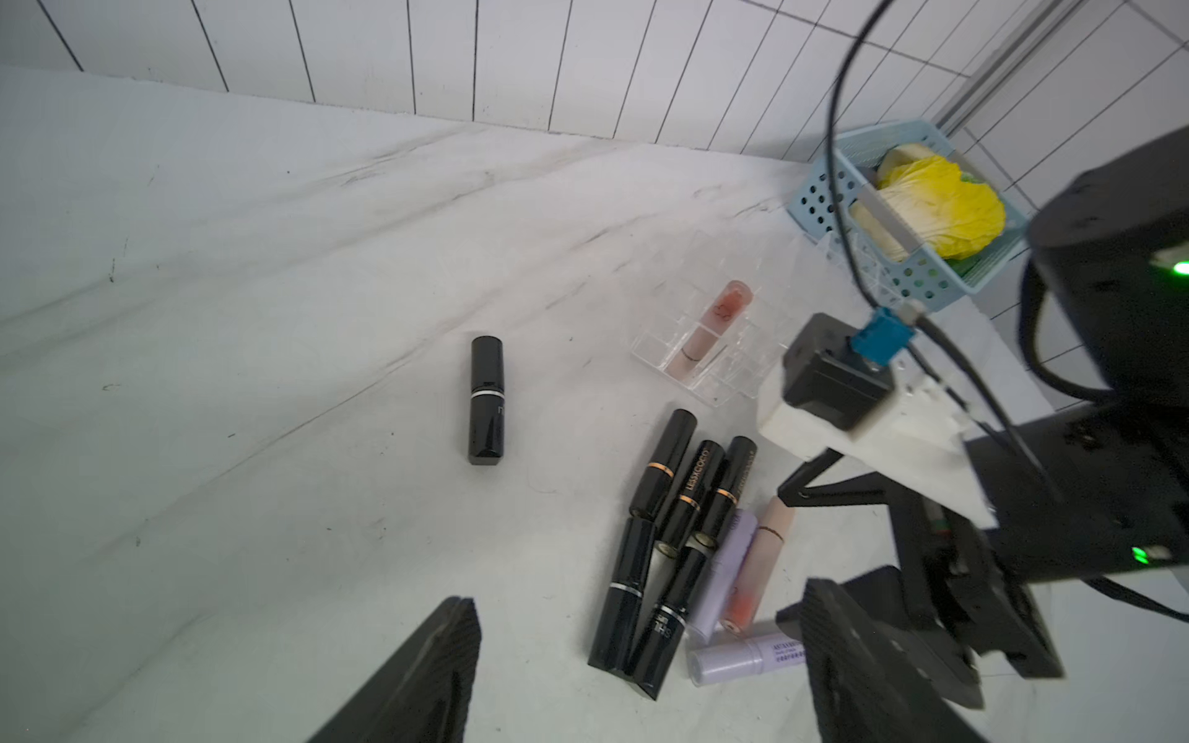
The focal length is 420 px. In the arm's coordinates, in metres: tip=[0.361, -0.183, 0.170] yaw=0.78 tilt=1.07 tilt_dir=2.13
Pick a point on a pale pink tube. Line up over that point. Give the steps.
Pale pink tube: pixel (737, 620)
Spot straight below the gripper: (511, 633)
Gap right in the image: about 0.130 m
Gap up in the image: about 0.006 m
Image right, in the arm's axes = (cos(yaw), sin(yaw)) = (cos(0.78), sin(0.78)) = (0.711, 0.703)
Image up, in the arm's axes = (-sin(yaw), cos(yaw)) = (-0.703, 0.711)
Move = gap right * image right + gap up * image up = 0.130 * (0.711, 0.703) + 0.006 * (-0.703, 0.711) = (0.088, 0.096) m
Target = tip + move = (0.361, -0.183) + (0.088, 0.096) = (0.449, -0.087) m
Length of the move = sqrt(0.088^2 + 0.096^2) = 0.130 m
Already lined up (within 0.02 m)? 0.130 >= 0.02, so no
